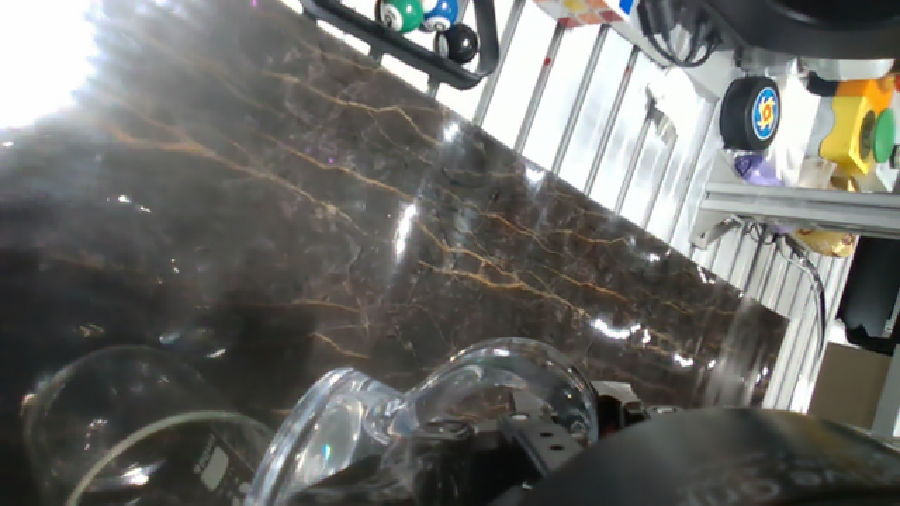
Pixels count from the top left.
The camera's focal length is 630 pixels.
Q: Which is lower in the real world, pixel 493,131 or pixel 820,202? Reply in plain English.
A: Pixel 493,131 is lower.
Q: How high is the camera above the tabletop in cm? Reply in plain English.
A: It's 33.5 cm up.
